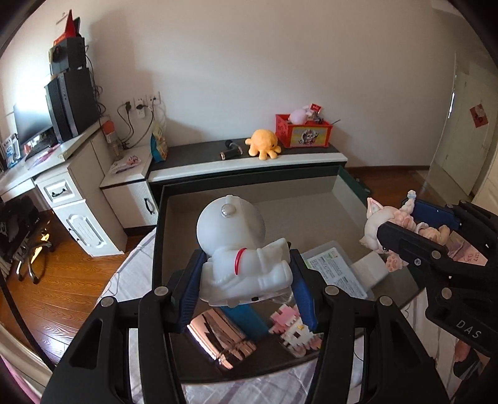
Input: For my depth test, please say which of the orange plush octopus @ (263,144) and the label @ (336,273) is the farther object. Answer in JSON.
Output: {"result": "orange plush octopus"}
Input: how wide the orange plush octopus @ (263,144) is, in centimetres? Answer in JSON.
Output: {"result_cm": 17.6}
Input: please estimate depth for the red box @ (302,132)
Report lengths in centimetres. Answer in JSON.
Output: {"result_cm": 108.3}
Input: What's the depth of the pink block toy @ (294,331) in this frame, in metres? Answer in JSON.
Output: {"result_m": 0.142}
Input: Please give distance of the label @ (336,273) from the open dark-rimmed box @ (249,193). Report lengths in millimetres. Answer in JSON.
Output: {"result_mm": 167}
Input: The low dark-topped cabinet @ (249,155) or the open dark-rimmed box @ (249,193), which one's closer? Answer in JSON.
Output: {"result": "open dark-rimmed box"}
